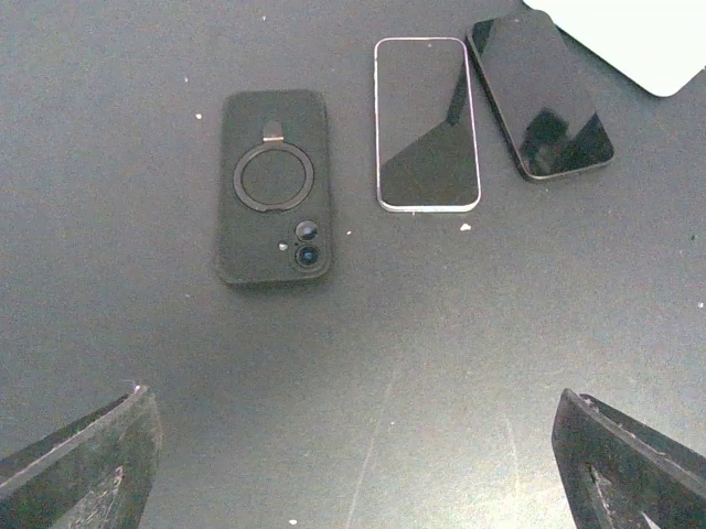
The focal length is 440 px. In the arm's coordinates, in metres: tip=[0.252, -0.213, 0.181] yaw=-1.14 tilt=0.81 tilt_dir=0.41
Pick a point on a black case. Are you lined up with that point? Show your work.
Black case: at (273, 187)
Going straight down, the gripper lands at: (354, 427)
Gap right in the image ≈ -0.056 m
Gap up in the image ≈ 0.153 m
Image right, in the arm's axes = (cos(yaw), sin(yaw)) = (cos(-1.14), sin(-1.14)) = (0.418, -0.909)
Image up, in the arm's axes = (-sin(yaw), cos(yaw)) = (0.909, 0.418)
Move = gap right × image right + gap up × image up = -0.056 × (0.418, -0.909) + 0.153 × (0.909, 0.418) = (0.116, 0.115) m
New position = tip + move = (0.252, -0.213) + (0.116, 0.115) = (0.368, -0.098) m
Distance to move = √(0.116² + 0.115²) = 0.163 m
Lined up (within 0.02 m)? 0.163 ≥ 0.02, so no
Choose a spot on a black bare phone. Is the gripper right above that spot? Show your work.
Black bare phone: at (541, 97)
Going straight down, the gripper lands at: (354, 427)
Gap right in the image ≈ 0.140 m
Gap up in the image ≈ 0.235 m
Image right, in the arm's axes = (cos(yaw), sin(yaw)) = (cos(-1.14), sin(-1.14)) = (0.418, -0.909)
Image up, in the arm's axes = (-sin(yaw), cos(yaw)) = (0.909, 0.418)
Move = gap right × image right + gap up × image up = 0.140 × (0.418, -0.909) + 0.235 × (0.909, 0.418) = (0.272, -0.029) m
New position = tip + move = (0.252, -0.213) + (0.272, -0.029) = (0.524, -0.242) m
Distance to move = √(0.272² + (-0.029)²) = 0.274 m
Lined up (within 0.02 m)? 0.274 ≥ 0.02, so no
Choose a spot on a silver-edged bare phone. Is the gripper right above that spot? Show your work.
Silver-edged bare phone: at (427, 123)
Going straight down, the gripper lands at: (354, 427)
Gap right in the image ≈ 0.052 m
Gap up in the image ≈ 0.212 m
Image right, in the arm's axes = (cos(yaw), sin(yaw)) = (cos(-1.14), sin(-1.14)) = (0.418, -0.909)
Image up, in the arm's axes = (-sin(yaw), cos(yaw)) = (0.909, 0.418)
Move = gap right × image right + gap up × image up = 0.052 × (0.418, -0.909) + 0.212 × (0.909, 0.418) = (0.214, 0.041) m
New position = tip + move = (0.252, -0.213) + (0.214, 0.041) = (0.466, -0.172) m
Distance to move = √(0.214² + 0.041²) = 0.218 m
Lined up (within 0.02 m)? 0.218 ≥ 0.02, so no
